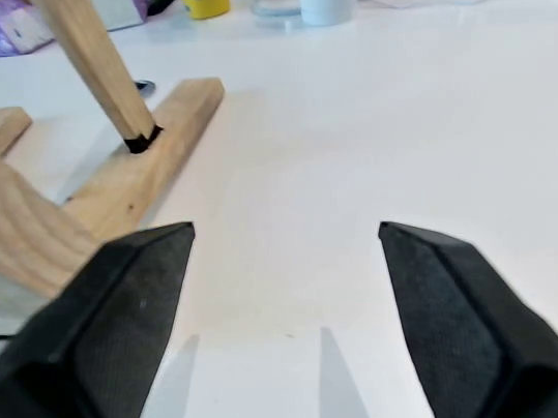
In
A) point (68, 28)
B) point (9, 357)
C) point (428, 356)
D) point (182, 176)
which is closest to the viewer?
point (9, 357)

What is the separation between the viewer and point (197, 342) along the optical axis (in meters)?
0.14

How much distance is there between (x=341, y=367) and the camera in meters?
0.12

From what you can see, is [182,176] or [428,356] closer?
[428,356]

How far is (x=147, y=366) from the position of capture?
0.07 m

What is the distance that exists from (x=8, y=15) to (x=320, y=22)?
0.49m

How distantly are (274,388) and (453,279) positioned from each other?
8.9 centimetres

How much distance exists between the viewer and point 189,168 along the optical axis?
0.23 metres

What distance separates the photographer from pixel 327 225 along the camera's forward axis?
17.5cm

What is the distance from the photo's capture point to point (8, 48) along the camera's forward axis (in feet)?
1.66

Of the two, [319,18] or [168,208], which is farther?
[319,18]

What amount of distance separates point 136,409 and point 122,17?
0.62 m

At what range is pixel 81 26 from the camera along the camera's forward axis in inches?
6.67

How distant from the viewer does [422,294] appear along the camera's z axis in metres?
0.07

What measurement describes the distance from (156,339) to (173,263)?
0.02 meters

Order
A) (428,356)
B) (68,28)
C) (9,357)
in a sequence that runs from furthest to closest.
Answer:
(68,28) → (428,356) → (9,357)

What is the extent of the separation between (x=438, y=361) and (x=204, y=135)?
0.23 metres

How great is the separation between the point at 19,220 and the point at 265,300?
104mm

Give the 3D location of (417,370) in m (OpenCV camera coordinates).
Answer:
(0.034, 0.040, 0.076)

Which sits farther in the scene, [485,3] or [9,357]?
[485,3]

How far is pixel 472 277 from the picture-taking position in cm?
6.2

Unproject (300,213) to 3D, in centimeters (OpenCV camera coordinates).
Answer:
(1.3, 0.3, 18.3)

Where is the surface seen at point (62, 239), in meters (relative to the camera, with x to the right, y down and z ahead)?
(-0.092, 0.013, 0.133)
